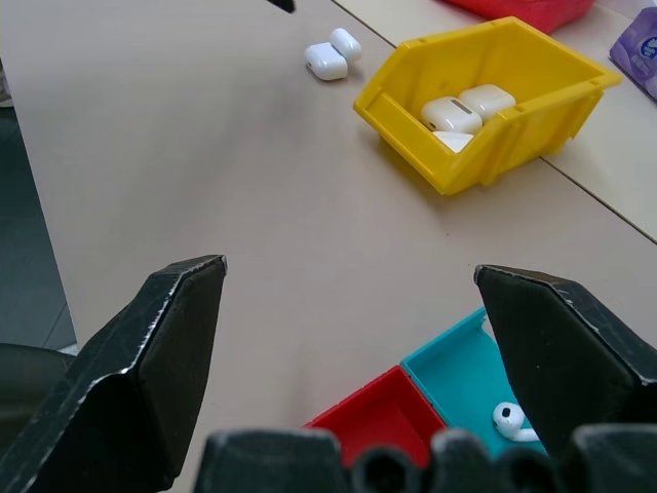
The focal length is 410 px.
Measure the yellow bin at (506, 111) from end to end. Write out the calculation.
Actual size ≈ 14.2 cm
Edges: (429, 37), (550, 154)
Apparent size = √((550 - 429)² + (154 - 37)²) = 168 px
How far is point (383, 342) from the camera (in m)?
0.227
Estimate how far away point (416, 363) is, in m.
0.204
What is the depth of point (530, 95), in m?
0.360
